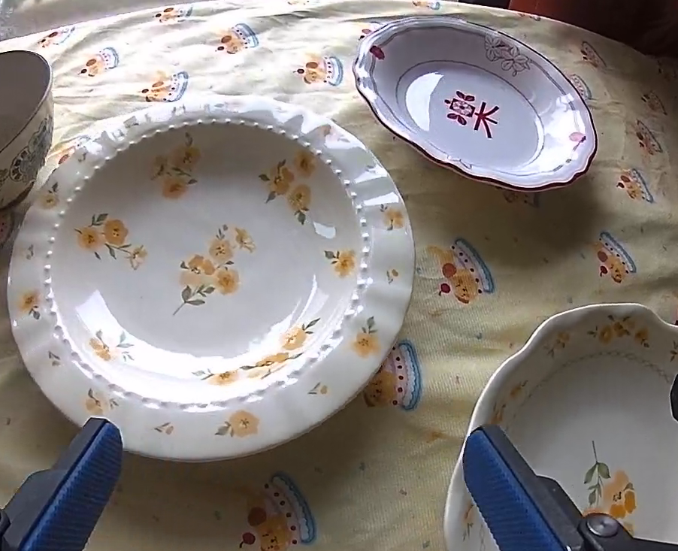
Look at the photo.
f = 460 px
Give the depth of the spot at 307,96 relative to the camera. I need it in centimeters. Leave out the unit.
31.4
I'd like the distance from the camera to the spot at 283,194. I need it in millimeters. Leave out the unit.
257
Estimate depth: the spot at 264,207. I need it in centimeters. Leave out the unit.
25.7
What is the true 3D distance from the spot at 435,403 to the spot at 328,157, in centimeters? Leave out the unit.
14.0
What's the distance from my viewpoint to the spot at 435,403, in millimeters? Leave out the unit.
218
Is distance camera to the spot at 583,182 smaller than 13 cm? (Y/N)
N.
